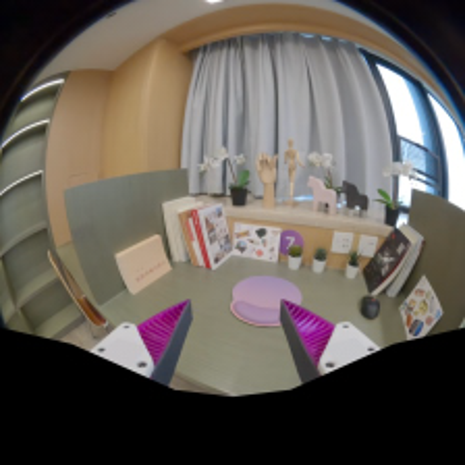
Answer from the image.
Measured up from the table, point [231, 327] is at 0.000 m.
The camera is 0.389 m above the table.
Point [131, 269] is 0.081 m above the table.
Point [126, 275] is 0.074 m above the table.
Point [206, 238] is 0.133 m above the table.
